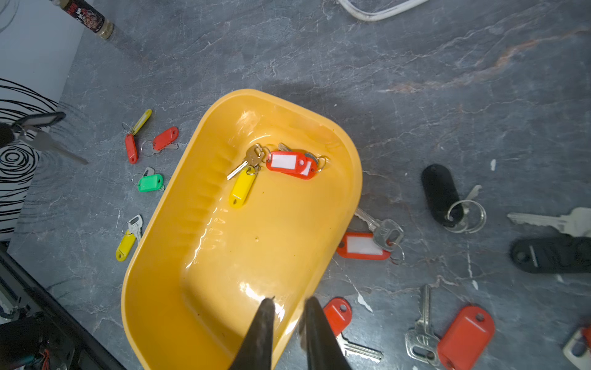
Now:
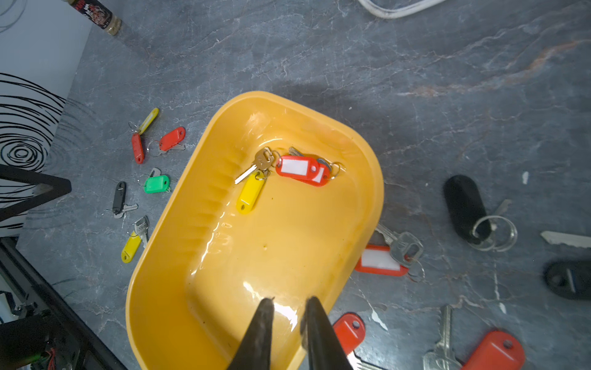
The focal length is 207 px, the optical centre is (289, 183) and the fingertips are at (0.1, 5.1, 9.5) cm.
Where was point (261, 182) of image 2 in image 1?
[252, 177]
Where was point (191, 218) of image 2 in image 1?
[184, 214]
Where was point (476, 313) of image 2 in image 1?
[452, 291]
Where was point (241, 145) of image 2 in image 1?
[232, 142]
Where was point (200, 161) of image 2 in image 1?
[192, 158]
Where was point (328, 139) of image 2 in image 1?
[315, 135]
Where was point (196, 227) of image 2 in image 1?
[190, 222]
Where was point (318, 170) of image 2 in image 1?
[306, 164]
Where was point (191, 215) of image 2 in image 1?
[184, 211]
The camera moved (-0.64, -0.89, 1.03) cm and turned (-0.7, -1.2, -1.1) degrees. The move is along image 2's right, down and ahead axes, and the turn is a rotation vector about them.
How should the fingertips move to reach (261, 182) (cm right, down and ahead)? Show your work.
Match in image 1: (252, 177)
Lens distortion: small
With the camera's turn undone = (252, 177) rotated by (0.7, 1.2, 1.1) degrees = (257, 174)
Disparity in y = 174 - 182 = -8 px, too small to triangulate
Depth ≈ 23.0 cm
Right of the camera = (x - centre x) * depth / focal length = (261 - 289) * 23.0 / 207 = -3.1 cm
Down from the camera = (y - centre y) * depth / focal length = (182 - 183) * 23.0 / 207 = -0.1 cm
From the fingertips = (right, down, depth) - fingertips = (-3.1, -0.1, 23.0) - (0.1, 5.1, 9.5) = (-3.2, -5.2, 13.5) cm
Between the fingers? no
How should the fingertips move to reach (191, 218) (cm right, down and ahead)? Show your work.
Match in image 1: (184, 214)
Lens distortion: small
With the camera's turn undone = (184, 214) rotated by (0.7, 1.2, 1.1) degrees = (189, 209)
Disparity in y = 209 - 218 = -9 px, too small to triangulate
Depth ≈ 22.1 cm
Right of the camera ≈ -10.4 cm
Down from the camera ≈ 3.4 cm
From the fingertips = (right, down, depth) - fingertips = (-10.4, 3.4, 22.1) - (0.1, 5.1, 9.5) = (-10.5, -1.7, 12.6) cm
Between the fingers? no
